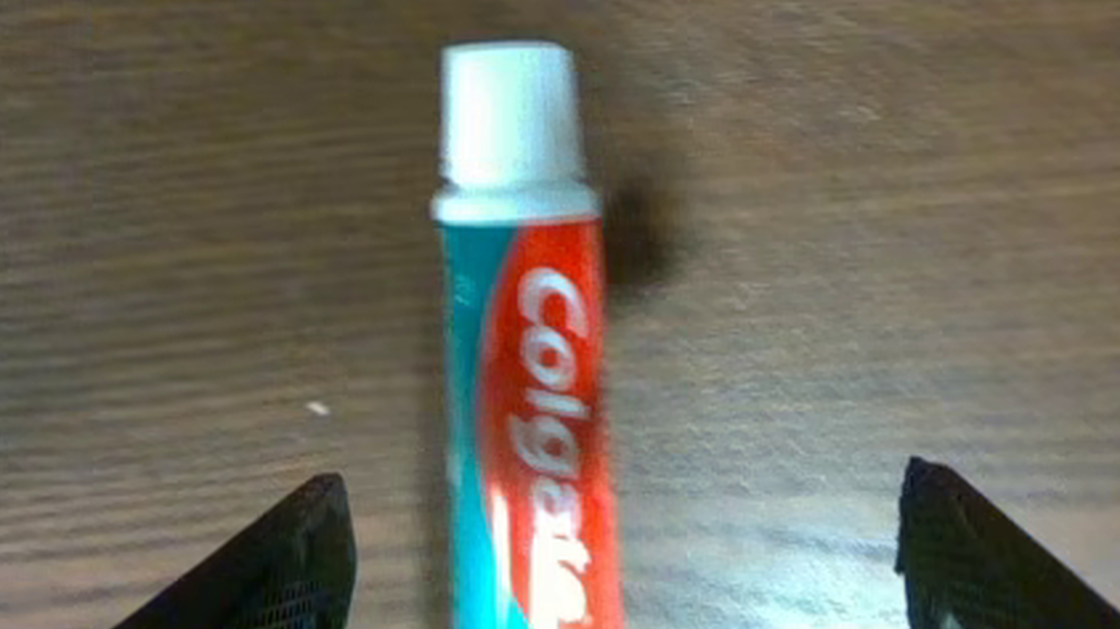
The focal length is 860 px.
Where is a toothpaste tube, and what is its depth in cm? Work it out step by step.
Location: (540, 622)
Endpoints: (447, 370), (598, 361)
Span in the image = √((598 - 447)² + (370 - 361)²) = 151 px
Real span ≈ 2.0 cm
Distance = focal length × real span / span in the image = 860 × 2.0 / 151 = 11.4 cm
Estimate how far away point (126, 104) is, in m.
0.123
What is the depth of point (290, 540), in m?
0.078
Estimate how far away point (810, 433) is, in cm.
13.7
